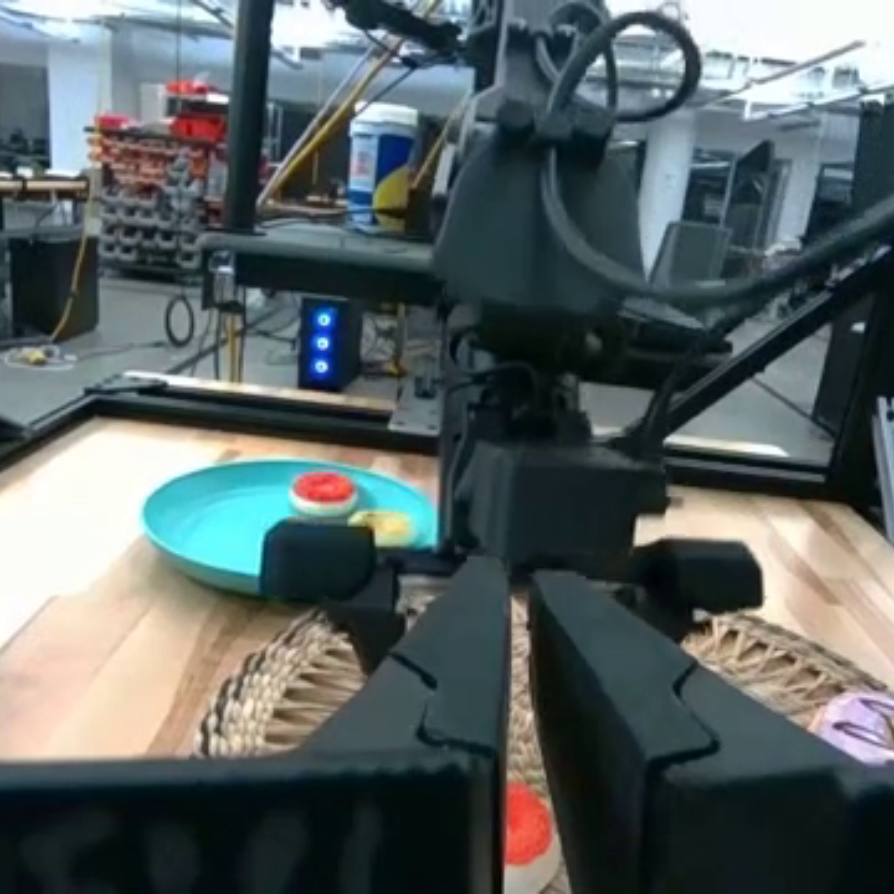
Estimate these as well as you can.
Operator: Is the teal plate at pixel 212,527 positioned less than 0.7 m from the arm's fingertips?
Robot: Yes.
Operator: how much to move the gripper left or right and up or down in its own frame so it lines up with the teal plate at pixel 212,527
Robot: 0.147 m left, 0.138 m down.
